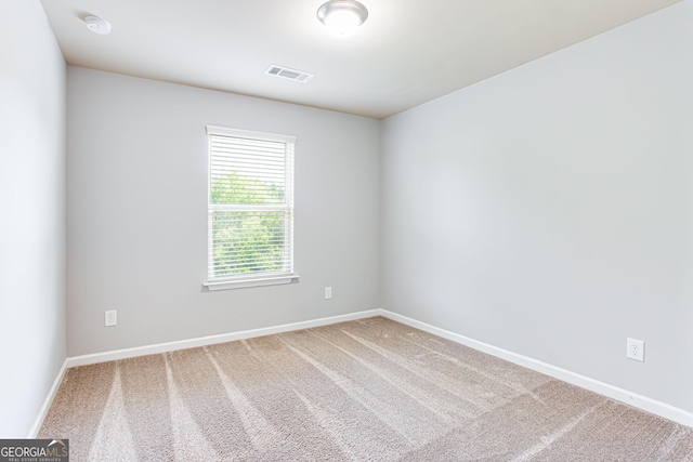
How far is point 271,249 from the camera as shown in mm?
3912

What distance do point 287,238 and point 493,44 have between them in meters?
2.61

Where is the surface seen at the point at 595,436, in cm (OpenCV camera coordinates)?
(138, 115, 204)

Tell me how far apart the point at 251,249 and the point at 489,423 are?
2.64 meters

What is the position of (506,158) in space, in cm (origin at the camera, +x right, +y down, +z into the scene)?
(138, -63, 315)

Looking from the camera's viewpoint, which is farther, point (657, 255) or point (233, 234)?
point (233, 234)

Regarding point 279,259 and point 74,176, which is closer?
point 74,176

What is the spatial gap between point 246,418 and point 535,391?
1.97 meters

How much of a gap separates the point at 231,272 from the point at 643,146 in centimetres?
347

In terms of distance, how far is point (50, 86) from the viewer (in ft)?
7.79

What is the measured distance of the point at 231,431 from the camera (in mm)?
2092

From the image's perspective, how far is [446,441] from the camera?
1.99m

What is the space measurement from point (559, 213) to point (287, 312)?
276 cm

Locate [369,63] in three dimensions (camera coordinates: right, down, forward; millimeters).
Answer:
(186, -1342, 2920)

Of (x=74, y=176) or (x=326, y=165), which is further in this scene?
(x=326, y=165)

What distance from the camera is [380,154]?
181 inches

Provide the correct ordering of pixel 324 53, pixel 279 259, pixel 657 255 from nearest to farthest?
pixel 657 255, pixel 324 53, pixel 279 259

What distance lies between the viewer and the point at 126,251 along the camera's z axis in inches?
125

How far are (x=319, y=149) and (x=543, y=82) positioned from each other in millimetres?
2259

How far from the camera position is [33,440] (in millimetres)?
1836

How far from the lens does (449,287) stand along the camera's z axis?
12.1 feet

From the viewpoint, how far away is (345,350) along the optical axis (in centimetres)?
341

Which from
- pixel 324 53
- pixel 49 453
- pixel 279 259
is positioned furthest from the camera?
pixel 279 259
